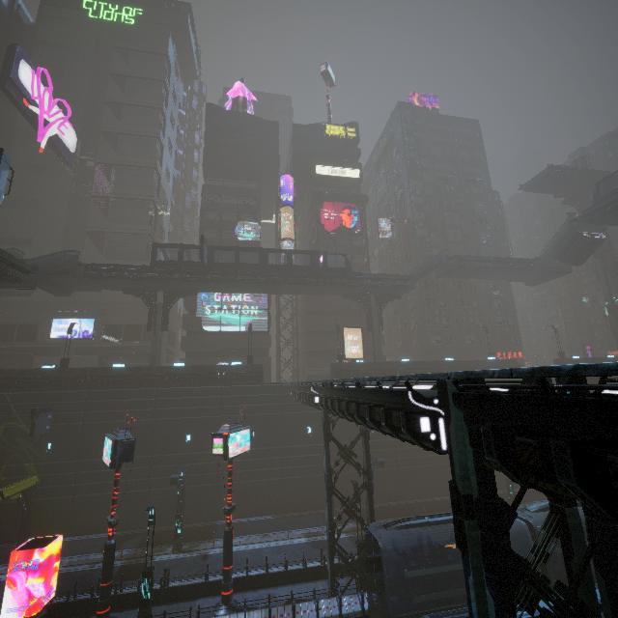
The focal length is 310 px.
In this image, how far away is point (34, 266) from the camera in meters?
24.5

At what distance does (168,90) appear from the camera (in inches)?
2263

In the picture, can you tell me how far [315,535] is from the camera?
24969 millimetres

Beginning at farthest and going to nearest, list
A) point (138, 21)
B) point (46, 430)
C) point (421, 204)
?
point (138, 21) → point (421, 204) → point (46, 430)

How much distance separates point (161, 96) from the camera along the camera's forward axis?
55.4 m

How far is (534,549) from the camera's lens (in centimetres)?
706

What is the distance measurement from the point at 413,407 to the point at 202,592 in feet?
63.8

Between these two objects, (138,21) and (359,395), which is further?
(138,21)

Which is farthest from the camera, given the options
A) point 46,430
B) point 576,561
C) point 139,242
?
point 139,242

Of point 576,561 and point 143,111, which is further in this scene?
point 143,111

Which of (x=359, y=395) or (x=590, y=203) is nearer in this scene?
(x=359, y=395)

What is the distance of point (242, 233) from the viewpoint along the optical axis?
4478cm

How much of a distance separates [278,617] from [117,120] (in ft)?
220

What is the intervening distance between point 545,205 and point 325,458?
8947 centimetres

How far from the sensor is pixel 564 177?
46.9 m

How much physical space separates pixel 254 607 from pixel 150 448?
16.9 meters

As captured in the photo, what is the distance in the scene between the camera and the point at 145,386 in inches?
1182

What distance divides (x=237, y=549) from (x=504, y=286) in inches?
2141

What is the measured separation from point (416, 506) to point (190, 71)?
89220 millimetres

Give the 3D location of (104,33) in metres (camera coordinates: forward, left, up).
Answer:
(55.41, 36.62, 49.43)

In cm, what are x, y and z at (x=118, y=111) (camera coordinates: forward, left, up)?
(5291, 3265, 3381)

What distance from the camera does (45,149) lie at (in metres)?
48.6

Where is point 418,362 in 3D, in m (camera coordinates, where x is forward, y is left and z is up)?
(36.25, -12.86, -6.29)
